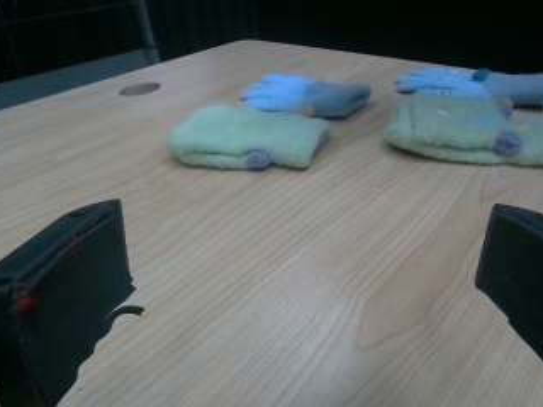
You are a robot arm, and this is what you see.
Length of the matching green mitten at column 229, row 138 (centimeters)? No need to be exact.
Roughly 11 cm
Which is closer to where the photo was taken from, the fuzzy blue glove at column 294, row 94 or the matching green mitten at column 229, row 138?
The matching green mitten
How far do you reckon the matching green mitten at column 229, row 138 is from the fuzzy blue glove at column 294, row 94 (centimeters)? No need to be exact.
Roughly 12 cm
